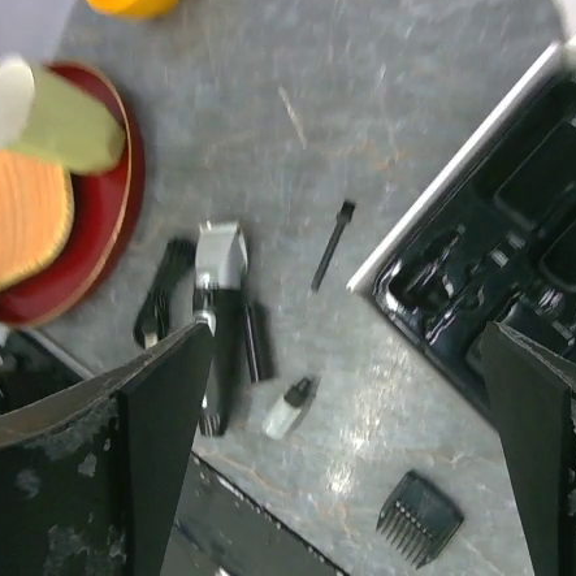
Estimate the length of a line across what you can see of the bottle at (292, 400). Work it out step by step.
True span ≈ 5.8 cm
Endpoints: (269, 436), (308, 377)
Span in the image = √((308 − 269)² + (436 − 377)²) = 71 px
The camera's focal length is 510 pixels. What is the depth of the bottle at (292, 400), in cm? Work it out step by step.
Depth = focal length × true span / span in the image = 510 × 5.8 / 71 = 41.7 cm
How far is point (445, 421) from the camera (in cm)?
36.8
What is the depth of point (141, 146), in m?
0.527
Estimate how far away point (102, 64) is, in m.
0.578
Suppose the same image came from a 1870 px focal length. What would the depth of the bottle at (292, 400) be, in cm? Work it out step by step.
Depth = focal length × true span / span in the image = 1870 × 5.8 / 71 = 152.8 cm
